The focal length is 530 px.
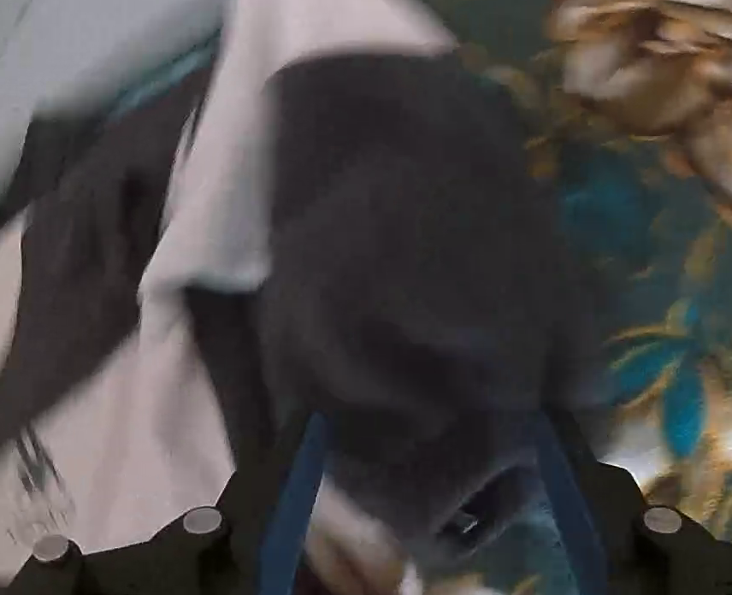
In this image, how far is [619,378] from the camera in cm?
14.0

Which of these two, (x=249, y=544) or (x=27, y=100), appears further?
(x=27, y=100)

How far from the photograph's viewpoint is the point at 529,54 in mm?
188

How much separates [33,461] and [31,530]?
0.044 metres

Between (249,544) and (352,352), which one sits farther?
(352,352)

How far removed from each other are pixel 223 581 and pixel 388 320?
6.9 centimetres

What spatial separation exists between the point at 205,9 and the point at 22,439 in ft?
1.008

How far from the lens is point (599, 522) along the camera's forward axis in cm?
7.2

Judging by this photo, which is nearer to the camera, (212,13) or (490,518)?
(490,518)

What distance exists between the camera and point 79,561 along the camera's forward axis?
0.068 meters

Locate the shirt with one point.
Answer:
(394, 245)

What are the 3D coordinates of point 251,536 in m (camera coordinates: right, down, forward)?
(-0.019, 0.038, 0.076)

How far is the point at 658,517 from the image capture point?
0.069 m

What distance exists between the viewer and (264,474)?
3.57 inches

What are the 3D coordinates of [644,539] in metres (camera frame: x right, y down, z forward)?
(0.041, 0.038, 0.066)

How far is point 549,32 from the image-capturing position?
186 mm

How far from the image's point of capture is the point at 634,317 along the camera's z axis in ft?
0.467

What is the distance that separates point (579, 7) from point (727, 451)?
0.586 feet
